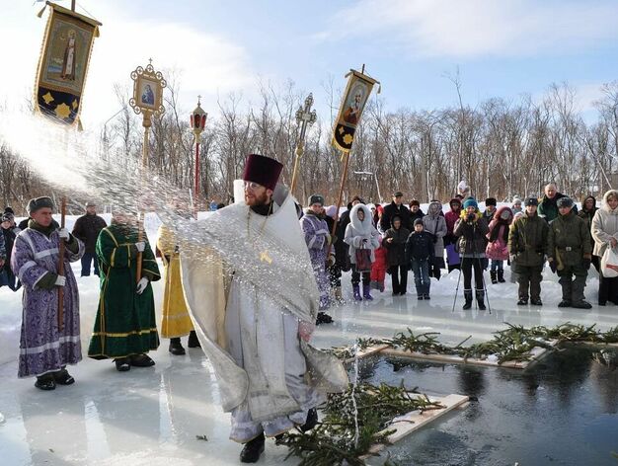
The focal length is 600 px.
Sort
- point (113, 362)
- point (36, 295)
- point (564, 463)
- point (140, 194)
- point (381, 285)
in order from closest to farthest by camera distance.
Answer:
1. point (564, 463)
2. point (140, 194)
3. point (36, 295)
4. point (113, 362)
5. point (381, 285)

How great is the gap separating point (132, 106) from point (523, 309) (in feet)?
21.7

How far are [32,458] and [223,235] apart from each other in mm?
2092

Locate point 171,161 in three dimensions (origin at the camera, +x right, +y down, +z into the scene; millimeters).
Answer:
(-8242, -4284, 36031)

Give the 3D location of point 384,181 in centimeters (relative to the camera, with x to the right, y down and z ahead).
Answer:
(547, -376, 4362)

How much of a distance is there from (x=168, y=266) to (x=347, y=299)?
14.7ft

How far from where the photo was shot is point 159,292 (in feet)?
29.2

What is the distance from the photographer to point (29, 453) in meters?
4.28

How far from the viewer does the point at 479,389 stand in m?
5.39

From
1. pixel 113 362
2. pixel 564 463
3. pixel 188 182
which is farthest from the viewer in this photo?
pixel 188 182

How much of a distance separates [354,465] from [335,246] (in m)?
7.53

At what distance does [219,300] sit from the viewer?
402 cm

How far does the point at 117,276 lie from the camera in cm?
648

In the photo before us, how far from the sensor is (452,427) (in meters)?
4.40

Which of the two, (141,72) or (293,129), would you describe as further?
(293,129)

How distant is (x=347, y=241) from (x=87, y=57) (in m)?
5.66

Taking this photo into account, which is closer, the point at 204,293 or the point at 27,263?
the point at 204,293

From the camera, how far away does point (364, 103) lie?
821 cm

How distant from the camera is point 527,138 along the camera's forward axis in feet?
141

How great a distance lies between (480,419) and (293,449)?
1.54 m

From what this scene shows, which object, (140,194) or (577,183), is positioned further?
(577,183)

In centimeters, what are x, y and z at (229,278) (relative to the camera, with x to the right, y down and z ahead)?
(-53, 31, 402)

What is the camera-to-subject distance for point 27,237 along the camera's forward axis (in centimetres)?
578
